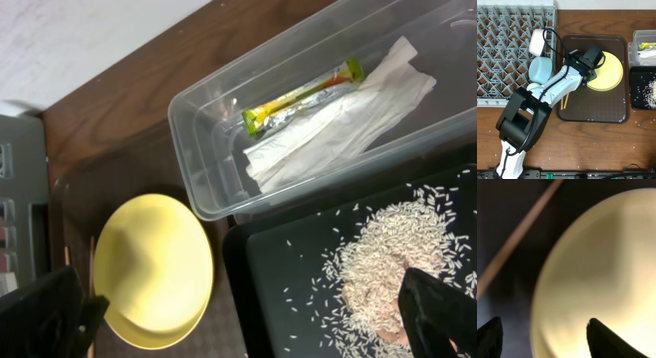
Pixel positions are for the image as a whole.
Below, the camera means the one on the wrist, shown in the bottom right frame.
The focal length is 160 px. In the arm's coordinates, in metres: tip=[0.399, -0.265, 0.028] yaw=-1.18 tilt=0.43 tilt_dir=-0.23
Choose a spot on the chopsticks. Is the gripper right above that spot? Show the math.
Chopsticks: pixel (492, 271)
Going straight down, the gripper lands at: (534, 308)
Offset right in the image ≈ -0.029 m
Offset up in the image ≈ 0.029 m
Image right, in the arm's axes = (cos(yaw), sin(yaw)) = (cos(-1.18), sin(-1.18)) = (0.381, -0.925)
Image up, in the arm's axes = (-sin(yaw), cos(yaw)) = (0.925, 0.381)
Move = offset right × image right + offset up × image up = -0.029 × (0.381, -0.925) + 0.029 × (0.925, 0.381) = (0.016, 0.038) m
Target = tip + move = (0.399, -0.265) + (0.016, 0.038) = (0.415, -0.227) m
Distance to move = √(0.016² + 0.038²) = 0.041 m
Lined up (within 0.02 m)? 0.041 ≥ 0.02, so no
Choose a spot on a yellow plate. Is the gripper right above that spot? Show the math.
Yellow plate: pixel (619, 268)
Going straight down, the gripper lands at: (534, 308)
Offset right in the image ≈ 0.072 m
Offset up in the image ≈ 0.030 m
Image right, in the arm's axes = (cos(yaw), sin(yaw)) = (cos(-1.18), sin(-1.18)) = (0.381, -0.925)
Image up, in the arm's axes = (-sin(yaw), cos(yaw)) = (0.925, 0.381)
Move = offset right × image right + offset up × image up = 0.072 × (0.381, -0.925) + 0.030 × (0.925, 0.381) = (0.055, -0.055) m
Target = tip + move = (0.399, -0.265) + (0.055, -0.055) = (0.454, -0.320) m
Distance to move = √(0.055² + (-0.055)²) = 0.078 m
Lined up (within 0.02 m)? 0.078 ≥ 0.02, so no
